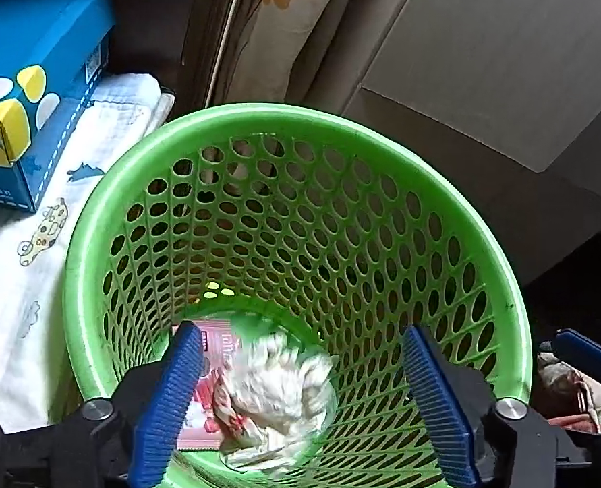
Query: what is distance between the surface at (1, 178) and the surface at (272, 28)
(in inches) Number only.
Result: 19.6
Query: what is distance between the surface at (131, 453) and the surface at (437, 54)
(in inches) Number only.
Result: 22.0
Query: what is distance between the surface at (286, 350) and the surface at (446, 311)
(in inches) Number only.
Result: 7.6
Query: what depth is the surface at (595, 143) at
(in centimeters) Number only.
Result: 59.6
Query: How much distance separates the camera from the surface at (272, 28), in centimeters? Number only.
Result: 57.1
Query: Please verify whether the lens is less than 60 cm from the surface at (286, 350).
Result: yep
